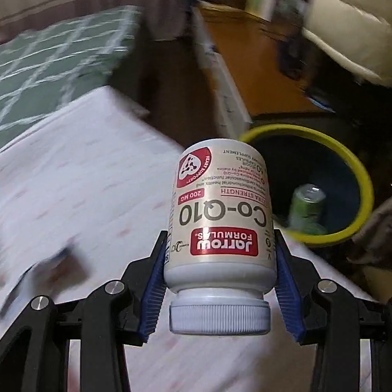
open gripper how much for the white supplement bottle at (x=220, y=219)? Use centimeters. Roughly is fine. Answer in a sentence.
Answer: The white supplement bottle at (x=220, y=219) measures 4 centimeters across.
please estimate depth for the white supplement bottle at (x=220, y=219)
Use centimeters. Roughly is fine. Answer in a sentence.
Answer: The estimated depth of the white supplement bottle at (x=220, y=219) from the camera is 9 centimeters.
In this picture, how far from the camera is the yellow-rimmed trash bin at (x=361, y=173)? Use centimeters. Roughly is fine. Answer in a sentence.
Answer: The yellow-rimmed trash bin at (x=361, y=173) has a depth from the camera of 38 centimeters.
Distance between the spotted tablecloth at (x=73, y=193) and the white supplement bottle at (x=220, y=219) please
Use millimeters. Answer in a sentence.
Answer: A straight line from the spotted tablecloth at (x=73, y=193) to the white supplement bottle at (x=220, y=219) would be 259 millimeters long.
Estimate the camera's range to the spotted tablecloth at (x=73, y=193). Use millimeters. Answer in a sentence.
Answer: From the lens, the spotted tablecloth at (x=73, y=193) is about 282 millimeters away.
